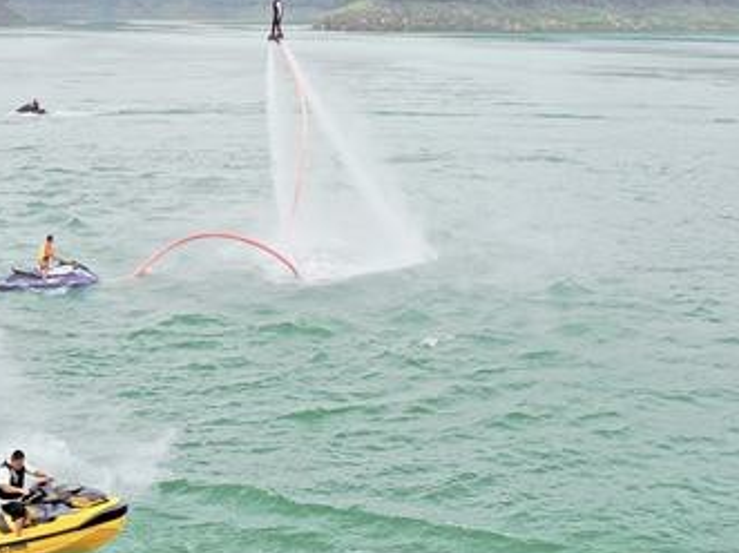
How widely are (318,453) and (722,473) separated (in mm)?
10478

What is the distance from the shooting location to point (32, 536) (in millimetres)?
25108

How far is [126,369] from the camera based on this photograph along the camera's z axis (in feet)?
125

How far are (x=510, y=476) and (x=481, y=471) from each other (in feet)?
2.43

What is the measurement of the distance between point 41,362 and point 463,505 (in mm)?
15968

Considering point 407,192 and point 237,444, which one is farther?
point 407,192

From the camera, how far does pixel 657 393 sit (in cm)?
3769

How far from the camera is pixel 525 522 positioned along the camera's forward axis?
2895cm

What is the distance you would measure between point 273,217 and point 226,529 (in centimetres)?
3471

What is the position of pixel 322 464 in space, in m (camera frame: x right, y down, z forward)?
(-1.27, 4.93, 31.53)

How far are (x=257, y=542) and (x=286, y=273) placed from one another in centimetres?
2306

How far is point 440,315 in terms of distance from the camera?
44.7 metres

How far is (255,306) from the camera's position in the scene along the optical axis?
45.0 m

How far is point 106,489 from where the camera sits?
29.8 meters

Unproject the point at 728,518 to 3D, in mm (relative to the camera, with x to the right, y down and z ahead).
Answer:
(8504, 5739, 29722)

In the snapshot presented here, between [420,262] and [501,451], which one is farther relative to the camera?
[420,262]

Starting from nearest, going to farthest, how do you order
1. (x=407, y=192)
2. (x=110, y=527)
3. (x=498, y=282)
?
(x=110, y=527), (x=498, y=282), (x=407, y=192)

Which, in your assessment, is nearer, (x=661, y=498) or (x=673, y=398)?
(x=661, y=498)

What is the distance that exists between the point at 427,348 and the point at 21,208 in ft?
101

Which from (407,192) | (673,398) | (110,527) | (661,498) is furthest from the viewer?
(407,192)

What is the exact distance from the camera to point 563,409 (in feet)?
118

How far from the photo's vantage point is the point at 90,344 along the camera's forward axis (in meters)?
40.5

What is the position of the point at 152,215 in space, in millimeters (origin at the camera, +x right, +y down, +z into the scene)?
(-11463, -3233, 62021)
